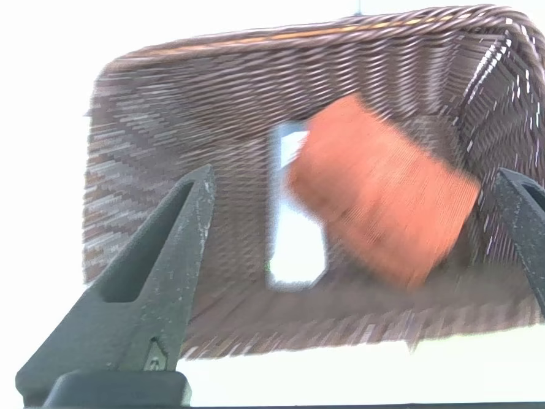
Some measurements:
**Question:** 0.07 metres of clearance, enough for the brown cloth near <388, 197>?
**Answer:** No.

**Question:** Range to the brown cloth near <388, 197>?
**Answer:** Roughly 26.0 centimetres.

